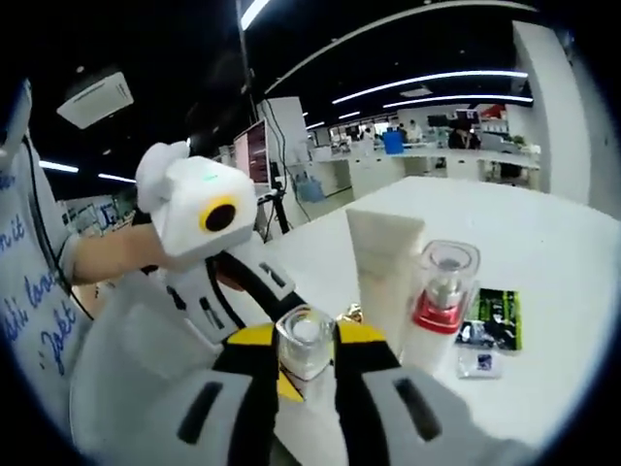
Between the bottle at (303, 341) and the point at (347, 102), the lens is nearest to the bottle at (303, 341).
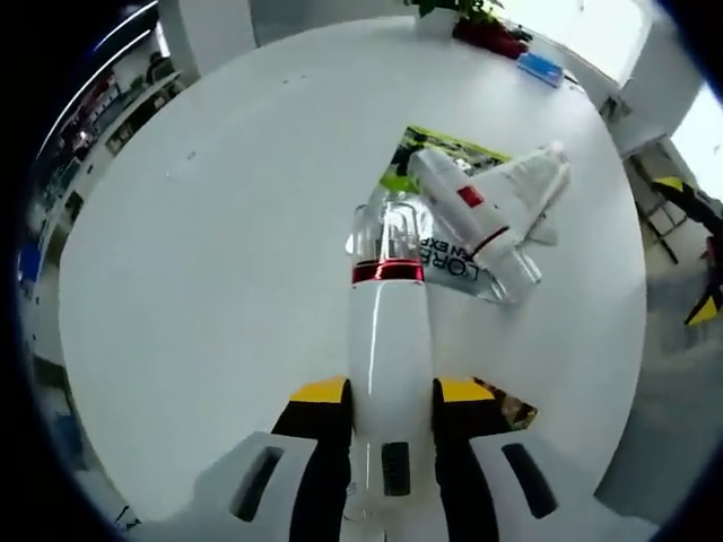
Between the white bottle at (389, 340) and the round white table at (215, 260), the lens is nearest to the white bottle.
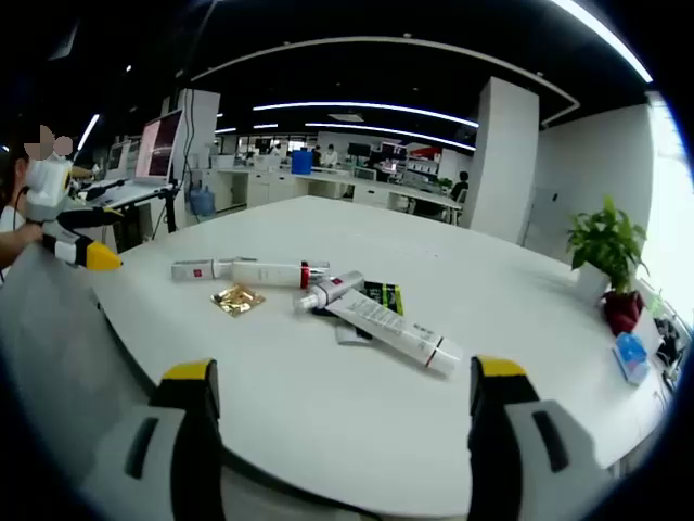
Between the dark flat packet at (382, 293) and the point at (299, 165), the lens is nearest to the dark flat packet at (382, 293).
